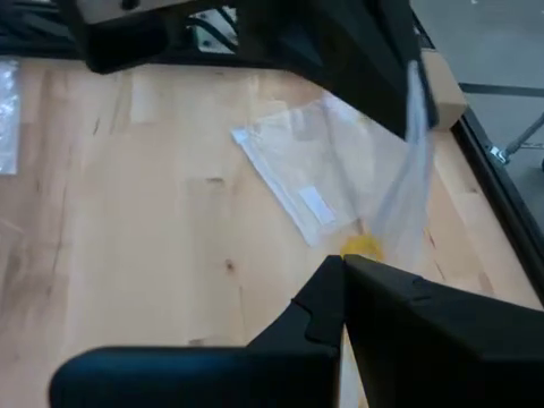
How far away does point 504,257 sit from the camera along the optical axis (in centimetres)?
38.8

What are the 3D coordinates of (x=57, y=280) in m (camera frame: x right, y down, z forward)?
(-0.170, 0.061, 0.307)

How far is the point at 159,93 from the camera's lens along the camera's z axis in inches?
16.92

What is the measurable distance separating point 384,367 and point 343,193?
1.109 ft

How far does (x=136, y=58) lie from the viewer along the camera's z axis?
0.147m

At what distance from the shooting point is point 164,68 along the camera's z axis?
0.452 metres

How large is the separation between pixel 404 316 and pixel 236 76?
44.7 cm

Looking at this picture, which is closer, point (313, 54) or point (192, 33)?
point (313, 54)

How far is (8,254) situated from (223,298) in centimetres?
17.4

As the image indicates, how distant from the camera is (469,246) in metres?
0.388

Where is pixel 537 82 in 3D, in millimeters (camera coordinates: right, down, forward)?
(1506, -693, 1938)

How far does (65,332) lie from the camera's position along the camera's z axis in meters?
0.287

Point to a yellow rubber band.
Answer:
(360, 245)

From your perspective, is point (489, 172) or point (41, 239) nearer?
point (41, 239)

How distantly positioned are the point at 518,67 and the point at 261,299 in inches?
92.93

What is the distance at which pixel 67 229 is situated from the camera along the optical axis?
1.082 feet

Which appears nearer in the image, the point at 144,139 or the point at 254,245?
the point at 254,245

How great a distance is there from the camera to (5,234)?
1.049 feet
